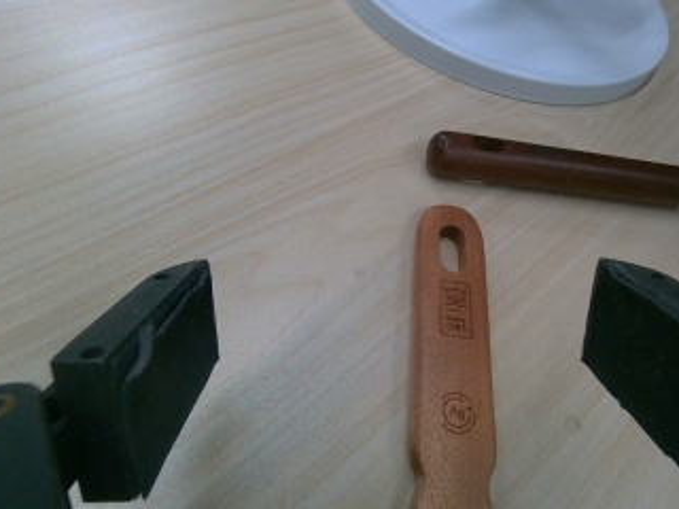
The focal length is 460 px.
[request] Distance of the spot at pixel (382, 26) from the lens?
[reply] 23.3 centimetres
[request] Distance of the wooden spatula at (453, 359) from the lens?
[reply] 14.3 centimetres
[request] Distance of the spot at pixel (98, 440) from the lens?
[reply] 6.4 centimetres
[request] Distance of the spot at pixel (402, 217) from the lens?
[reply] 17.9 centimetres
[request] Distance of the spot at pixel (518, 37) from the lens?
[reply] 23.9 centimetres
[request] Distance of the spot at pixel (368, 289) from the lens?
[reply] 16.1 centimetres
